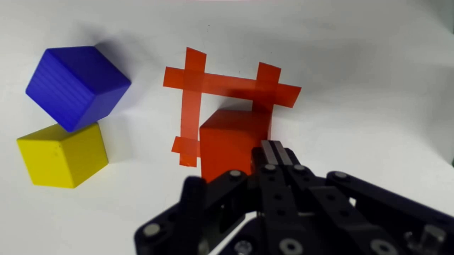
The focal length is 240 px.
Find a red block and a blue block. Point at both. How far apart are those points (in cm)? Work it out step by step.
Red block: pixel (234, 130), depth ≈ 16.7 cm
Blue block: pixel (78, 87), depth ≈ 18.5 cm
Offset across the image ≈ 12.3 cm
Depth offset = 18.5 - 16.7 = 1.8 cm
Straight-line distance = sqrt(offset across the image^2 + depth offset^2) = sqrt(12.3^2 + 1.8^2) = 12.4 cm
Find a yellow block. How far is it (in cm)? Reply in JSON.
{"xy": [64, 155], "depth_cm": 21.4}
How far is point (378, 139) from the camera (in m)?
0.197
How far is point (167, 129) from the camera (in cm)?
23.9
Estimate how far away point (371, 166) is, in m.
0.206
